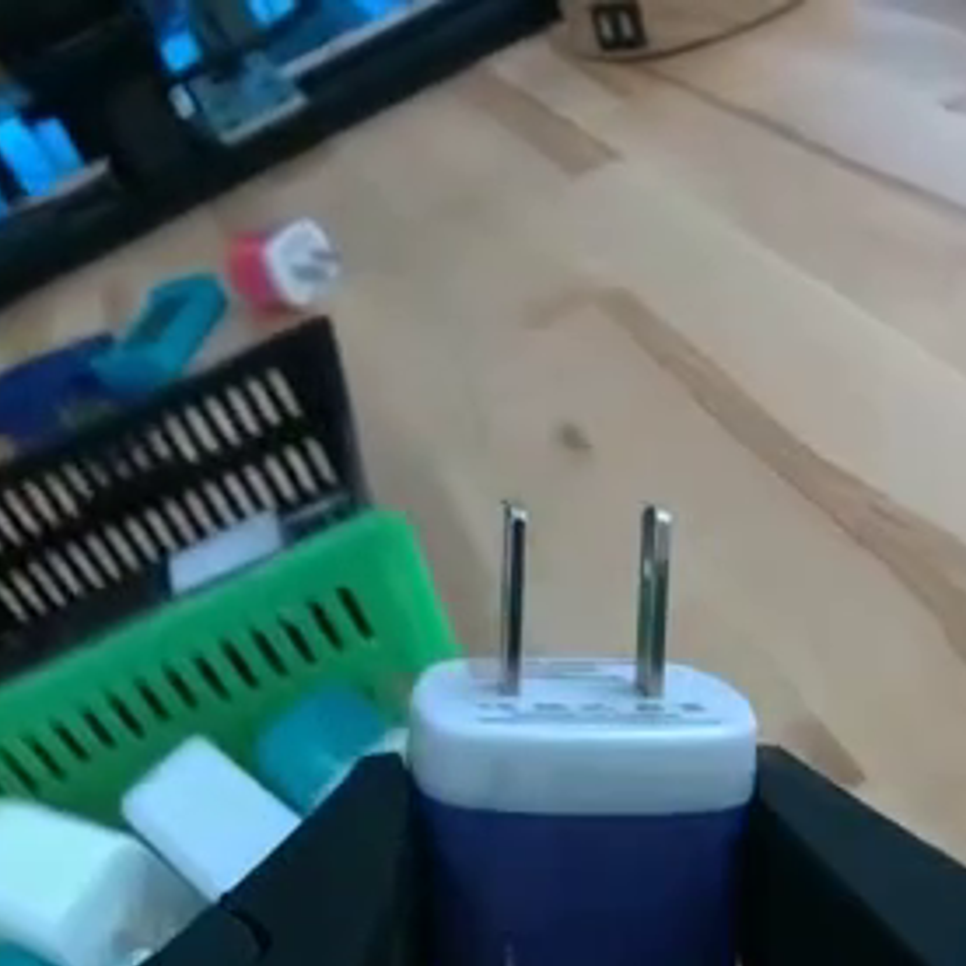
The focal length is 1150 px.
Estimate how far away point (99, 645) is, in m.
0.25
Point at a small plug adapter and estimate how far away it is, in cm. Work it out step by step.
Position in the image: (579, 824)
Edges: (418, 813), (747, 813)
Size in the image = 747 − 418 = 329 px
Actual size ≈ 2.7 cm
Depth = focal length × actual size ÷ size in the image = 1150 × 2.7 ÷ 329 = 9.4 cm
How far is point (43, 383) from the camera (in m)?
0.48
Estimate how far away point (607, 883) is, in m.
0.09
